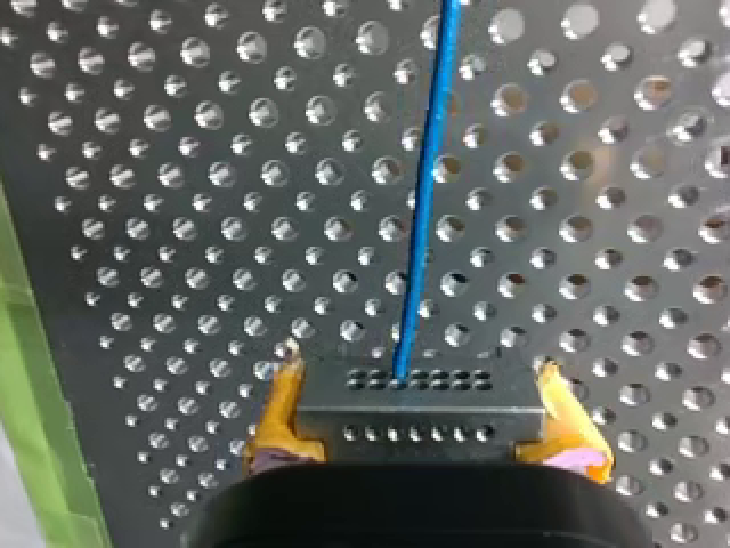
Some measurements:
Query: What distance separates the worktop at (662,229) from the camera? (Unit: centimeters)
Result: 20.4
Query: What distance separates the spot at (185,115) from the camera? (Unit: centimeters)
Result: 23.8
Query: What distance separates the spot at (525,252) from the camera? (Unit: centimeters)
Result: 22.0
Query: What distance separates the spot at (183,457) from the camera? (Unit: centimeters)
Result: 31.5
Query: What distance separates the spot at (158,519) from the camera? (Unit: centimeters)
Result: 33.6
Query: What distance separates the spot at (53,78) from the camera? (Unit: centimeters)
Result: 24.8
